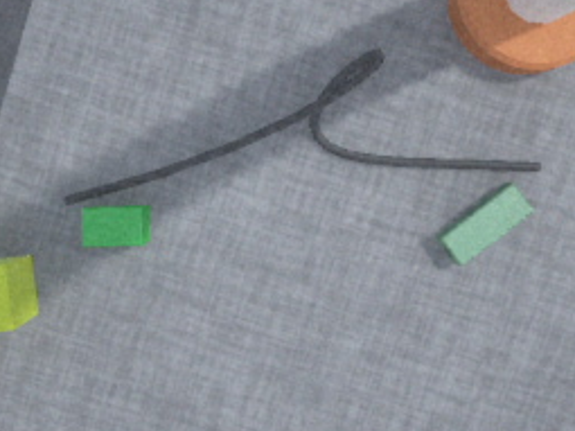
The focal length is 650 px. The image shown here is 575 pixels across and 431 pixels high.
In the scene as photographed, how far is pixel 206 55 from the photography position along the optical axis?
365 millimetres

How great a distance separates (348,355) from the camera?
38.1cm

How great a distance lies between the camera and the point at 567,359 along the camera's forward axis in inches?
15.43

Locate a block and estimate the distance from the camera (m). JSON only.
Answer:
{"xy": [116, 226], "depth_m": 0.336}

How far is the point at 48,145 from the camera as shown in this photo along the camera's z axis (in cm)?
36.0

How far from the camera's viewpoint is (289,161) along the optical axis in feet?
1.221

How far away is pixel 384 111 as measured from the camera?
375mm
